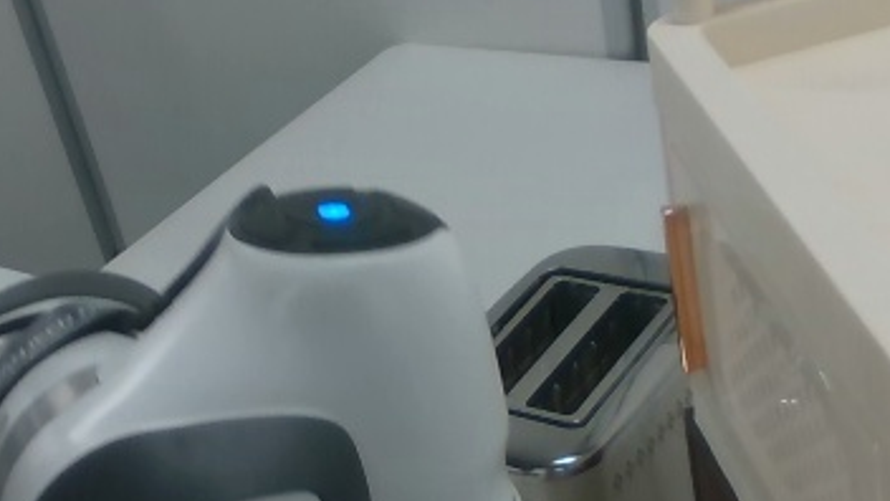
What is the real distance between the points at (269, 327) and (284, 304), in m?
0.008
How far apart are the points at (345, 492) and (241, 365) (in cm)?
5.1
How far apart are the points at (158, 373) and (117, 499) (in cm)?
4.2
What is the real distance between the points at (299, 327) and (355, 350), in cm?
1.9
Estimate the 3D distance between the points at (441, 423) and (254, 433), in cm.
6.3
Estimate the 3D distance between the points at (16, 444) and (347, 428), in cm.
10.4
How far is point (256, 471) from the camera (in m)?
0.46
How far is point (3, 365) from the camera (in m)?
0.52
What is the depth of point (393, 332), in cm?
47.2
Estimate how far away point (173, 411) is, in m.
0.46
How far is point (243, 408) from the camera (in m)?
0.47
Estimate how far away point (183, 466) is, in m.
0.45
